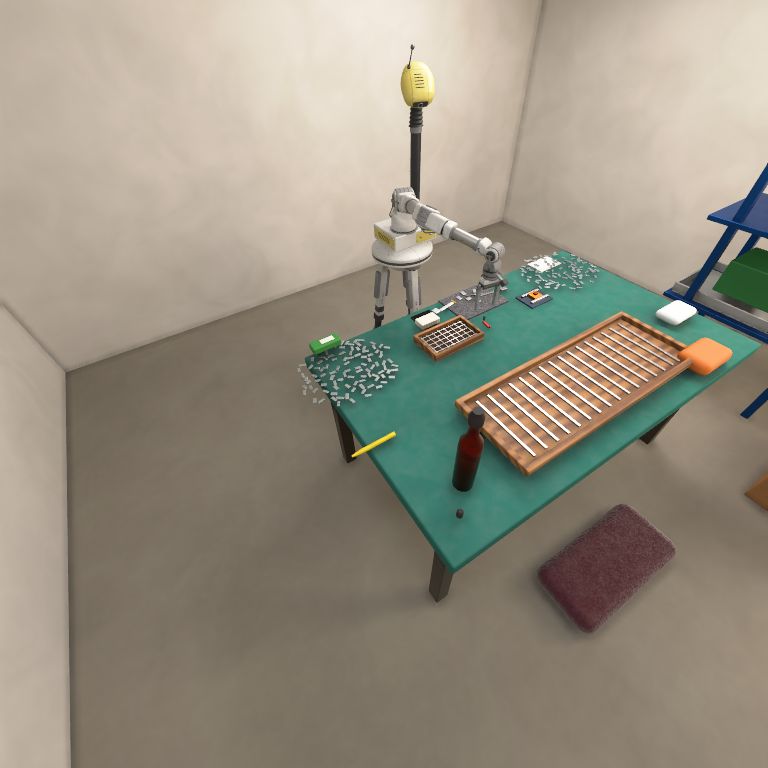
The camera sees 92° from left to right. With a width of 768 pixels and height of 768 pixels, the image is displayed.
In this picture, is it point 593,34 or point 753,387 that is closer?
point 753,387

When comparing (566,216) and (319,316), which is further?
(566,216)

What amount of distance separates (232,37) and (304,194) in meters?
0.915

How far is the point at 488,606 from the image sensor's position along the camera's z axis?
1.542 metres

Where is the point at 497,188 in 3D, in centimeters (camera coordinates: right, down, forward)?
(114.7, -197.6, 375.7)

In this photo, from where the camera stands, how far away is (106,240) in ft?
7.624

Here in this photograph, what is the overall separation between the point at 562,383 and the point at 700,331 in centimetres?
76.7

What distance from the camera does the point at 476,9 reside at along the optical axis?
104.13 inches

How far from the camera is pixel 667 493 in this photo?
184.5 cm

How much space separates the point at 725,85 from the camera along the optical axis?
2209mm

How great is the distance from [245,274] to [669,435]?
3039mm

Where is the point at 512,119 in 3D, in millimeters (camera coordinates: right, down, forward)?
(1161, -2389, 3357)

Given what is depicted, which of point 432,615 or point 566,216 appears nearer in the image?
point 432,615

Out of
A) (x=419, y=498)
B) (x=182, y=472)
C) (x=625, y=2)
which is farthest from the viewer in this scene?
(x=625, y=2)

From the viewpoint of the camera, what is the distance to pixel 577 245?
342.9 centimetres

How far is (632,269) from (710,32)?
4.745 feet

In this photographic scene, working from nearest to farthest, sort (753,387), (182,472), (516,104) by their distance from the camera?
1. (182,472)
2. (753,387)
3. (516,104)

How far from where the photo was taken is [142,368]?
104.56 inches

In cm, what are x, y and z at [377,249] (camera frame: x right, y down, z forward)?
(-3.5, -73.1, 201.9)

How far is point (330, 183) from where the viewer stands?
9.328 ft

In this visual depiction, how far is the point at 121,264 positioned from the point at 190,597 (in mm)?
2099

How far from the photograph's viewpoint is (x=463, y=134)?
3.188 meters

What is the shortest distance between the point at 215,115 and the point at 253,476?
2.150m
